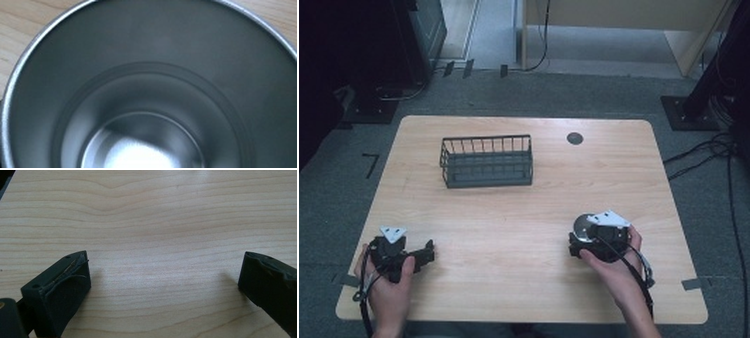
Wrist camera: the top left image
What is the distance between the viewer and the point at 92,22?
0.251 feet

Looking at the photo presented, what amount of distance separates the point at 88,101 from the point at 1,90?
85 millimetres

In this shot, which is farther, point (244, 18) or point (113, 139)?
point (113, 139)

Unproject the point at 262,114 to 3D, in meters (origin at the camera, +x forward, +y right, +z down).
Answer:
(0.078, 0.030, 0.008)

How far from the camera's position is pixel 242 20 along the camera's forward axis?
73mm

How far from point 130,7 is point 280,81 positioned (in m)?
0.042

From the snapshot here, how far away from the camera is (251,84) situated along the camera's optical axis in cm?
8.0

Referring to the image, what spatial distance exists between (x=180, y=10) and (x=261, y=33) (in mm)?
22

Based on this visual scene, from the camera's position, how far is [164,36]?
0.087 meters

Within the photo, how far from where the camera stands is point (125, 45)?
0.089 m

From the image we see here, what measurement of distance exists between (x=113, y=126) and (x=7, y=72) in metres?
0.080

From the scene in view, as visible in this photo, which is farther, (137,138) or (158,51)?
(137,138)

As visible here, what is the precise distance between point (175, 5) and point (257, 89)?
31 millimetres

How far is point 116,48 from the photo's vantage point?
8.8 centimetres

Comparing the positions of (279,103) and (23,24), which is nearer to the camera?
(279,103)

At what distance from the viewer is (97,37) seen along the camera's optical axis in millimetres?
82

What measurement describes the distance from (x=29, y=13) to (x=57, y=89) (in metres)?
0.122

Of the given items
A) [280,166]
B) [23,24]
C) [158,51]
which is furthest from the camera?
[23,24]

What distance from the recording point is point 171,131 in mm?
126

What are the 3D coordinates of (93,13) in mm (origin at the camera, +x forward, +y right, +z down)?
(75, -14, -18)

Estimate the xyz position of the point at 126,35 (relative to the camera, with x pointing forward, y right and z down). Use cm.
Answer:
(8.6, -0.7, -1.5)

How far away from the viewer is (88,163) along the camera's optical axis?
0.117 m

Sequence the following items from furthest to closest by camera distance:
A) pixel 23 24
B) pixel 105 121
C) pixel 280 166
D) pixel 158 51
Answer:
1. pixel 23 24
2. pixel 105 121
3. pixel 158 51
4. pixel 280 166
